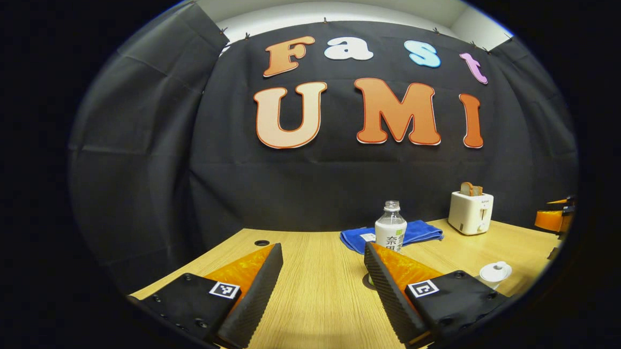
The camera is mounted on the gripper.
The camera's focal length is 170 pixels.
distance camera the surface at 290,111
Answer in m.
Maybe 0.627 m.
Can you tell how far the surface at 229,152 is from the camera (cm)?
64.9 cm, roughly.
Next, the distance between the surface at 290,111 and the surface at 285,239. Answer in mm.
Estimated: 559 mm.
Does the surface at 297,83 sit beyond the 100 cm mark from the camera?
nope
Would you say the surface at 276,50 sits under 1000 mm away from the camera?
yep
